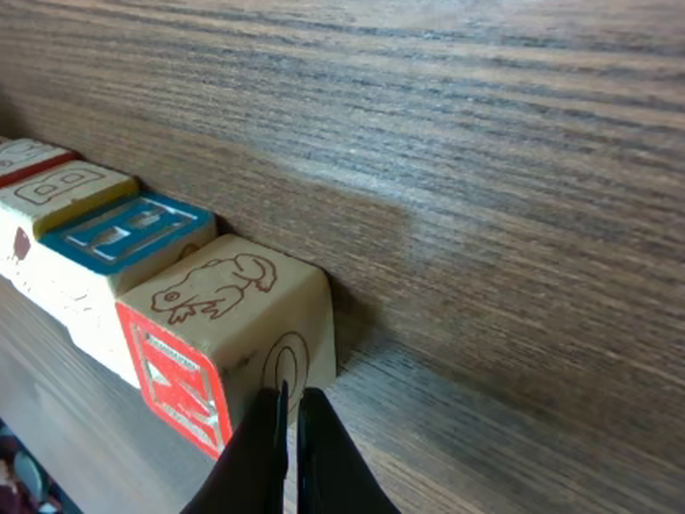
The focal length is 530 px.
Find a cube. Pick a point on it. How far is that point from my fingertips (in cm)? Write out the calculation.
Where the fingertips would meet: at (290, 412), depth ≈ 9.5 cm
Cube: at (225, 318), depth ≈ 9.2 cm
Ahead = object depth - fingertip depth = 9.2 - 9.5 = -0.3 cm
Right of the fingertips ≈ -1.1 cm
Down from the fingertips ≈ -1.7 cm
Total distance = √(ahead² + right² + down²) = √((-0.3)² + (-1.1)² + (-1.7)²) = 2.0 cm
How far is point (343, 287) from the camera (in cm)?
10.2
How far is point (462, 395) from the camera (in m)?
0.093
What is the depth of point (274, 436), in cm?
7.4
